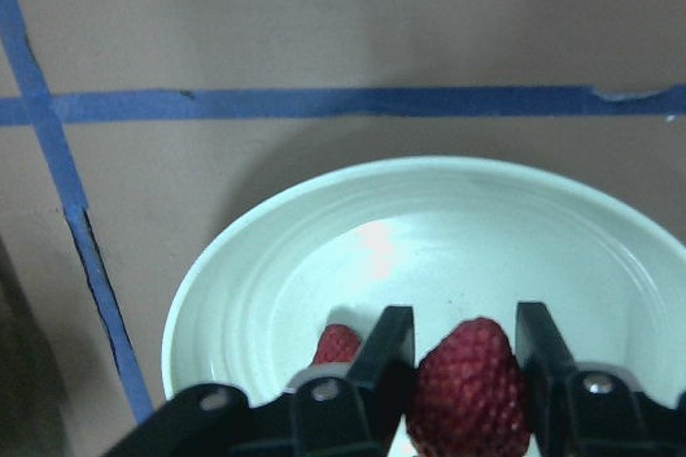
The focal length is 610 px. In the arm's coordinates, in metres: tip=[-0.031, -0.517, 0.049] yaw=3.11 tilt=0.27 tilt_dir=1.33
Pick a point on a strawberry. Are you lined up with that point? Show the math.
Strawberry: pixel (467, 417)
Spot straight below the gripper: (462, 336)
Error right in the image: about 0.002 m
Error up in the image: about 0.012 m (measured parallel to the ground, though from here the point appears below the landing spot)
Image right, in the arm's axes = (cos(yaw), sin(yaw)) = (cos(3.11), sin(3.11)) = (-1.000, 0.032)
Image up, in the arm's axes = (-sin(yaw), cos(yaw)) = (-0.032, -1.000)
Move = error right * image right + error up * image up = 0.002 * (-1.000, 0.032) + 0.012 * (-0.032, -1.000) = (-0.002, -0.012) m
Goal = tip + move = (-0.031, -0.517) + (-0.002, -0.012) = (-0.033, -0.529) m
Length of the move = sqrt((-0.002)^2 + (-0.012)^2) = 0.012 m
Lined up (within 0.02 m)? 0.012 < 0.02, so yes
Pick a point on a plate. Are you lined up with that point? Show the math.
Plate: pixel (453, 236)
Spot straight below the gripper: (462, 336)
Error right in the image: about -0.003 m
Error up in the image: about 0.005 m
Image right, in the arm's axes = (cos(yaw), sin(yaw)) = (cos(3.11), sin(3.11)) = (-1.000, 0.032)
Image up, in the arm's axes = (-sin(yaw), cos(yaw)) = (-0.032, -1.000)
Move = error right * image right + error up * image up = -0.003 * (-1.000, 0.032) + 0.005 * (-0.032, -1.000) = (0.003, -0.005) m
Goal = tip + move = (-0.031, -0.517) + (0.003, -0.005) = (-0.028, -0.522) m
Length of the move = sqrt(0.003^2 + (-0.005)^2) = 0.006 m
Lined up (within 0.02 m)? 0.006 < 0.02, so yes
